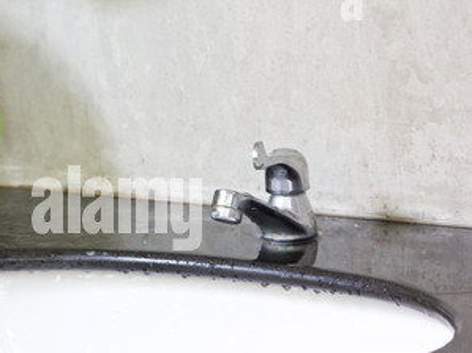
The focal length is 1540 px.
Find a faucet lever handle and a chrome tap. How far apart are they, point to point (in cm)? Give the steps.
Faucet lever handle: pixel (281, 170), depth ≈ 131.0 cm
Chrome tap: pixel (281, 202), depth ≈ 131.1 cm
Gap in the image plane ≈ 2.7 cm
Depth gap = 131.1 - 131.0 = 0.1 cm
Total distance = √(gap in the image plane² + depth gap²) = √(2.7² + 0.1²) = 2.7 cm
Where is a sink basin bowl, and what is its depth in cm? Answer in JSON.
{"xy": [116, 317], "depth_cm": 129.5}
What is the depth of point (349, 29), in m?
1.35
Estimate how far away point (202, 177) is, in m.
1.45
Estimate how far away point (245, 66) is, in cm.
140.5
